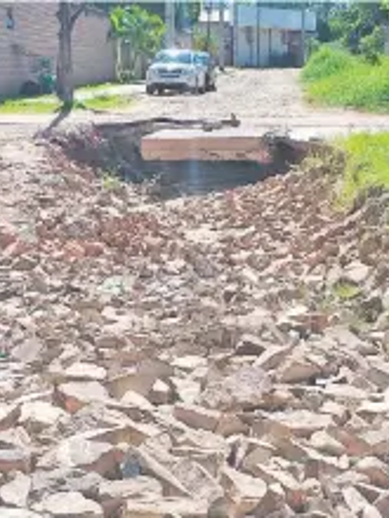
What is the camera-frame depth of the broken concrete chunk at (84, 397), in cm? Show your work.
Opposite edges: (55, 400), (106, 388)
Real size across the line of sight ≈ 28.3 cm
Size in pixels = sqrt((106 - 55)^2 + (400 - 388)^2) = 52 px
Focal length ≈ 1090 px
Distance = focal length * real size / size in pixels = 1090 * 28.3 / 52 = 593.2 cm
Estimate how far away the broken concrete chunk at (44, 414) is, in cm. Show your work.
Opposite edges: (19, 414), (65, 414)
Real size across the line of sight ≈ 22.9 cm
Size in pixels = 65 - 19 = 46 px
Distance = focal length * real size / size in pixels = 1090 * 22.9 / 46 = 542.6 cm
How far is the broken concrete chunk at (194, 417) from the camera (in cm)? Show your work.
Opposite edges: (173, 409), (219, 423)
Real size across the line of sight ≈ 24.6 cm
Size in pixels = sqrt((219 - 173)^2 + (423 - 409)^2) = 48 px
Distance = focal length * real size / size in pixels = 1090 * 24.6 / 48 = 558.6 cm
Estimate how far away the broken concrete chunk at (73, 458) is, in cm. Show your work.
Opposite edges: (40, 458), (117, 465)
Real size across the line of sight ≈ 33.7 cm
Size in pixels = sqrt((117 - 40)^2 + (465 - 458)^2) = 77 px
Distance = focal length * real size / size in pixels = 1090 * 33.7 / 77 = 477.1 cm
